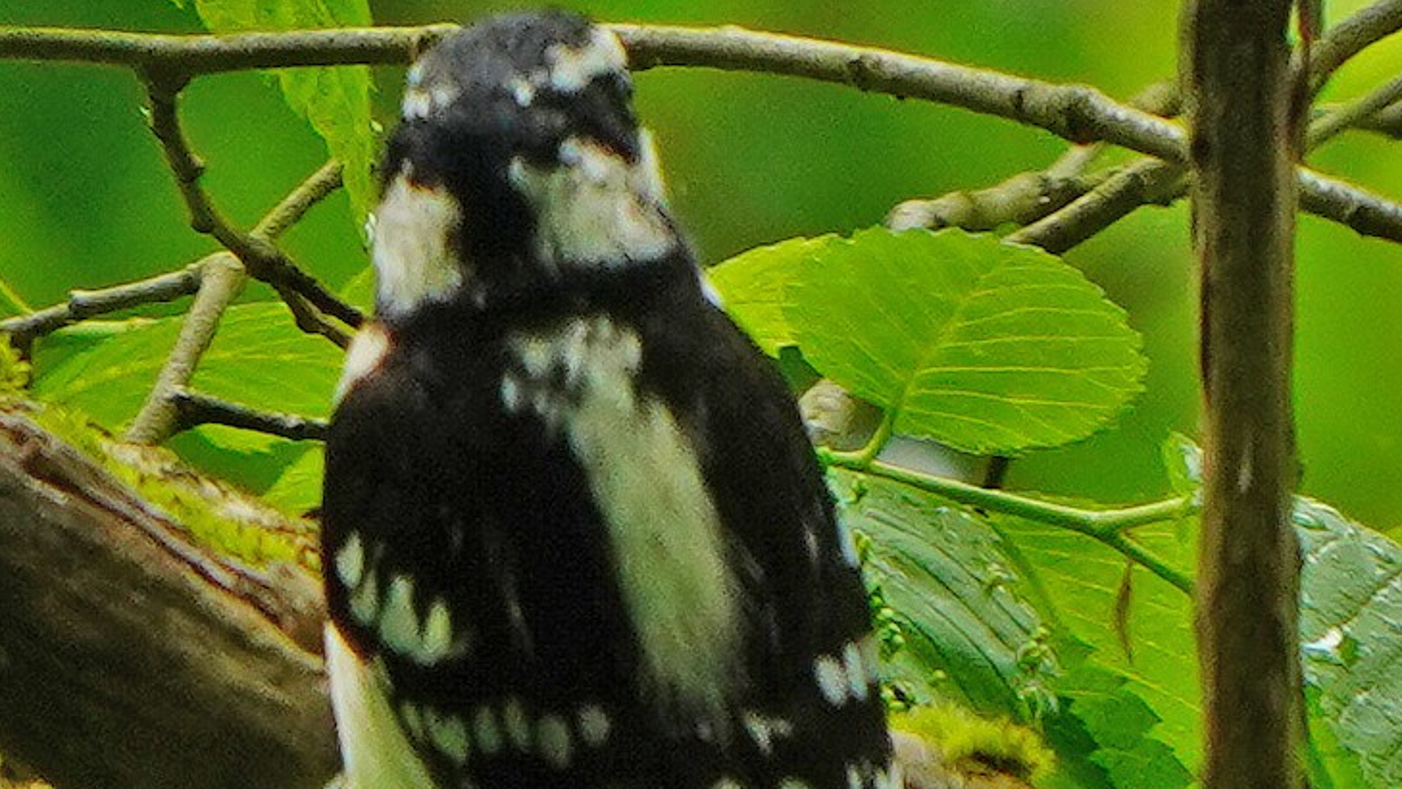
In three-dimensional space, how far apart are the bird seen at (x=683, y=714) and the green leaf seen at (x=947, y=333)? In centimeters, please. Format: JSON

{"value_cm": 6.0}

